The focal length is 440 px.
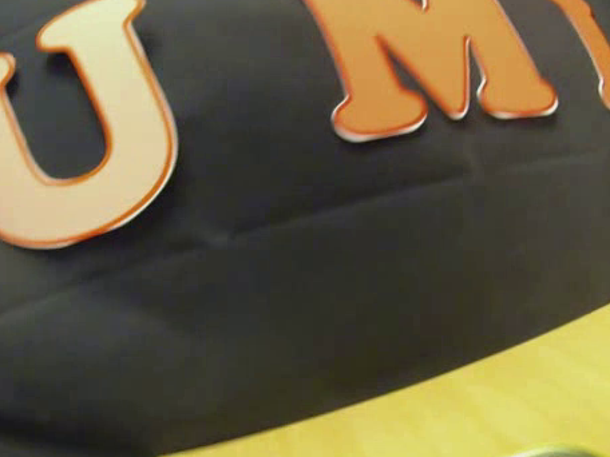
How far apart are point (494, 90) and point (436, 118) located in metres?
0.125

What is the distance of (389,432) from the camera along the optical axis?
51.9 centimetres

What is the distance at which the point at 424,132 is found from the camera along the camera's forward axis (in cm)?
53.0

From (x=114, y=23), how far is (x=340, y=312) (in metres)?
0.496

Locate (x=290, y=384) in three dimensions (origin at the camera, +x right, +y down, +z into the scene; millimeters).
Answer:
(-13, 237, 547)

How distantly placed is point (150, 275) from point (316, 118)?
28.9 cm

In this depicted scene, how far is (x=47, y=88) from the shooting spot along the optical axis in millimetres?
432

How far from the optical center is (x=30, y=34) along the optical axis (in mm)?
423

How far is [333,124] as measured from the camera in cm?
50.0

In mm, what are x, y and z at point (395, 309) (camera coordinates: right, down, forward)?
(123, 115, 556)

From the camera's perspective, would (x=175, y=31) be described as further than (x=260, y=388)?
No

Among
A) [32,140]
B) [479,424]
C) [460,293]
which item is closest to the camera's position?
[32,140]

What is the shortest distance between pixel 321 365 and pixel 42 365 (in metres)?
0.380

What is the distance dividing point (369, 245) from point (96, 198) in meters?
0.330

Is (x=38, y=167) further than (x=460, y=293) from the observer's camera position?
No

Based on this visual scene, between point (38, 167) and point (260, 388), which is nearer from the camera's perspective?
point (38, 167)

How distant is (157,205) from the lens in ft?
1.525

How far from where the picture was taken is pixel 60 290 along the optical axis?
0.451m

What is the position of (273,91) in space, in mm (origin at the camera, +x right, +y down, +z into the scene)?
(-26, -183, 481)

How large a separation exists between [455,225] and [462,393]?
0.909 feet

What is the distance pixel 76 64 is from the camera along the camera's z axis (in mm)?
430

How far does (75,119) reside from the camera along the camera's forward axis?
44.2cm

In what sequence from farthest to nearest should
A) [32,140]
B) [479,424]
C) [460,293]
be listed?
[460,293] > [479,424] > [32,140]
